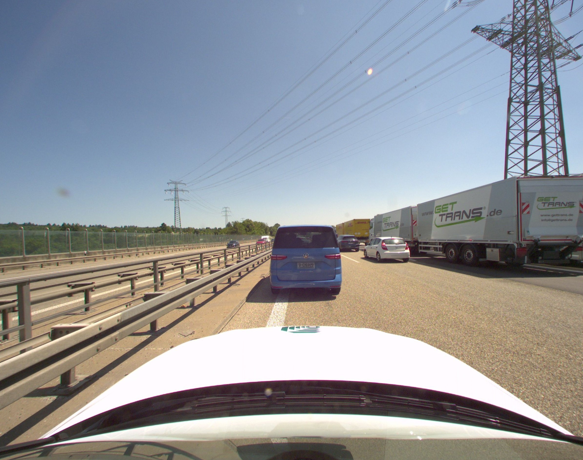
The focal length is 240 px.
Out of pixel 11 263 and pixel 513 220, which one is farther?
pixel 11 263

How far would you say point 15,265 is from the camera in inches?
752

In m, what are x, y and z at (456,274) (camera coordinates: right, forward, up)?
(6.25, 8.79, -1.68)

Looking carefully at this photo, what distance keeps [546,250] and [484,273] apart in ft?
8.12

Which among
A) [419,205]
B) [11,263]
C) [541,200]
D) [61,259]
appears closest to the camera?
[541,200]

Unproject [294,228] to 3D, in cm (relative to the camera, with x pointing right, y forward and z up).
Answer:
(8, 578, 3)

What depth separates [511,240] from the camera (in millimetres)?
8835

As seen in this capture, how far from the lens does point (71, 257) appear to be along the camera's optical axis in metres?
25.0

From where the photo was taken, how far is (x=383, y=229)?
73.9 feet

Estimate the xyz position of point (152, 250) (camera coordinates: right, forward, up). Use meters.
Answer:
(-22.23, 38.49, -3.22)

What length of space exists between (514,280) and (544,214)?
10.2 ft

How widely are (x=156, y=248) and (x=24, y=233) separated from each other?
1890 cm

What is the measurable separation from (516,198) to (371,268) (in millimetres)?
6014

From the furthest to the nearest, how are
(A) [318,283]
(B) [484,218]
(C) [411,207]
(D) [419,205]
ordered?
1. (C) [411,207]
2. (D) [419,205]
3. (B) [484,218]
4. (A) [318,283]

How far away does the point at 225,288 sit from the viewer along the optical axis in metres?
6.66

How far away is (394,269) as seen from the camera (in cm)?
1045

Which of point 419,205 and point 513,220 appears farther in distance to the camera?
point 419,205

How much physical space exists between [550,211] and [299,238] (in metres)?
9.52

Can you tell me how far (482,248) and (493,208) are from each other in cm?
198

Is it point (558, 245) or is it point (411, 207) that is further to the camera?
point (411, 207)

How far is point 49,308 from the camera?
19.5ft

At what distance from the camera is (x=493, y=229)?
9.66m

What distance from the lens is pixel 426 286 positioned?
6.98m
